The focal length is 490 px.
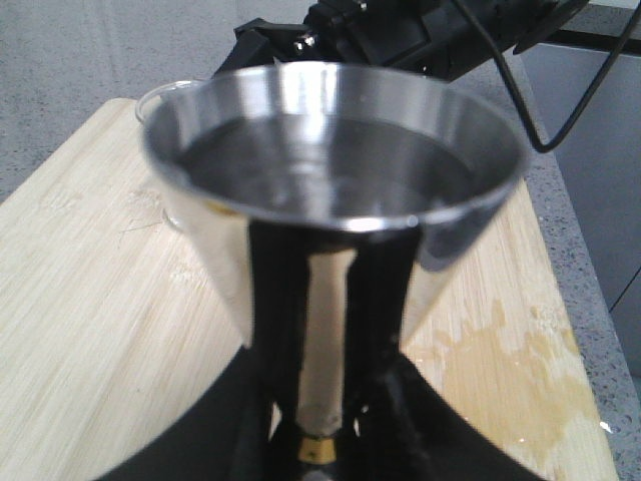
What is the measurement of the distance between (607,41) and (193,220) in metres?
0.814

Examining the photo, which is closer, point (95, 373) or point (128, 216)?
point (95, 373)

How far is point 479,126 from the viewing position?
0.102 m

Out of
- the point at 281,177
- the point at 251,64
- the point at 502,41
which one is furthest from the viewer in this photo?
the point at 502,41

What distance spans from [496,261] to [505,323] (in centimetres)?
3.8

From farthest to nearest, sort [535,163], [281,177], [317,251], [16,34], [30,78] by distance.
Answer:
[16,34], [30,78], [535,163], [281,177], [317,251]

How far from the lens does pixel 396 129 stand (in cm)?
10.9

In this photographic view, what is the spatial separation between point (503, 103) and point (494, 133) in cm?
35.0

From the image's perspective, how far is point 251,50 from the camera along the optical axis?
244 millimetres

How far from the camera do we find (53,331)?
0.199m

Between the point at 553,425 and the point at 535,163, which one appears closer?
the point at 553,425

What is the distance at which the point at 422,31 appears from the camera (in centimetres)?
23.8

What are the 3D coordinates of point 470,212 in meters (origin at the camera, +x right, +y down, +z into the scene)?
(0.026, -0.001, 0.088)

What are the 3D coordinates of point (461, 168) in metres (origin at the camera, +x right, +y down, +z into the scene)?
(0.030, -0.011, 0.105)

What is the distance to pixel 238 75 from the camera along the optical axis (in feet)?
0.328

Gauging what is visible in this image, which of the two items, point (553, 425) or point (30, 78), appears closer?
point (553, 425)

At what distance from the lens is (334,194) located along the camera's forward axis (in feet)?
0.367

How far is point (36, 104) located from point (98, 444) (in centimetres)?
29.1

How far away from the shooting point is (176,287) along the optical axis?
22.0 centimetres

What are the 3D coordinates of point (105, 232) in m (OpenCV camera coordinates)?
(-0.106, 0.006, 0.244)

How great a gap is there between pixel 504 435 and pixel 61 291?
0.186m

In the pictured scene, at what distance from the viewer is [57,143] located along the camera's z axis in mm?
331

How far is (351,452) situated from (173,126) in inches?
2.61
